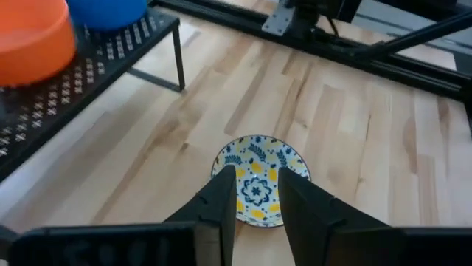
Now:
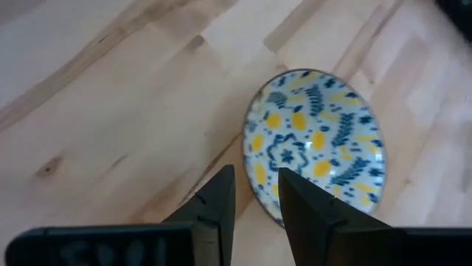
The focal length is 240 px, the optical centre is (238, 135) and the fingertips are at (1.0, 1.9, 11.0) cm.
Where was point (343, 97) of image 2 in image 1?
[271, 143]
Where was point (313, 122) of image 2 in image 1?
[265, 164]
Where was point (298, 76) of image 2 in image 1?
[237, 142]
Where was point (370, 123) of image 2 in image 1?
[292, 151]
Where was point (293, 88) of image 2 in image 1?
[240, 149]
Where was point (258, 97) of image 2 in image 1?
[216, 161]
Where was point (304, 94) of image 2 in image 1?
[249, 151]
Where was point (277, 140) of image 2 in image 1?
[246, 183]
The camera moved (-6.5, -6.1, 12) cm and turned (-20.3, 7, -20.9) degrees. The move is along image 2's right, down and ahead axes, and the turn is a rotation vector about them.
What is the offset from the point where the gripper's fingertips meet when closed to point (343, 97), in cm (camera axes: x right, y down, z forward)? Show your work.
Same point in image 1: (271, 143)
Lens distortion: small
With the camera's turn undone = (271, 143) rotated by (20.3, -7, 20.9) degrees = (253, 64)
Shift in x = 253 - 343 = -90 px
Pixels from centre = 253 - 238 = 15 px
Depth = (focal length * move right - pixels from centre * move ahead) / shift = (240 * (-6.5) - 15 * 12) / (-90) = (-1560 - 180) / (-90) = -1740 / (-90) = 19.3 cm
Right of the camera = (x - centre x) * depth / focal length = (343 - 238) * 19.3 / 240 = 8.4 cm
Down from the camera = (y - centre y) * depth / focal length = (97 - 135) * 19.3 / 240 = -3.1 cm
Offset = (right, down, depth) - fingertips = (8.4, -3.1, 19.3) - (1.0, 1.9, 11.0) = (7.4, -5.0, 8.3) cm
Between the fingers? no
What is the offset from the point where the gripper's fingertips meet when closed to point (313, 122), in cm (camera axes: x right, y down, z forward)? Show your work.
Same point in image 1: (265, 164)
Lens distortion: small
With the camera's turn undone = (265, 164) rotated by (20.3, -7, 20.9) degrees = (240, 82)
Shift in x = 240 - 313 = -73 px
Pixels from centre = 240 - 238 = 2 px
Depth = (focal length * move right - pixels from centre * move ahead) / shift = (240 * (-6.5) - 2 * 12) / (-73) = (-1560 - 24) / (-73) = -1584 / (-73) = 21.7 cm
Right of the camera: about 6.9 cm
Down from the camera: about -1.2 cm
Offset = (right, down, depth) - fingertips = (6.9, -1.2, 21.7) - (1.0, 1.9, 11.0) = (5.9, -3.1, 10.7) cm
Between the fingers? no
